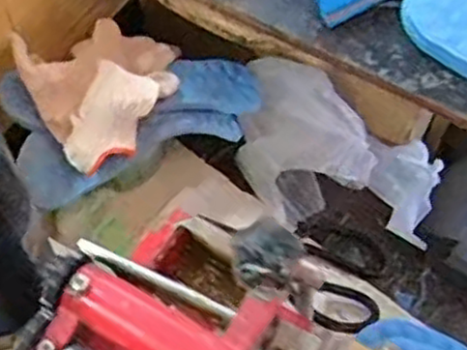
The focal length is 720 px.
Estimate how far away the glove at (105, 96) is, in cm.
64.0
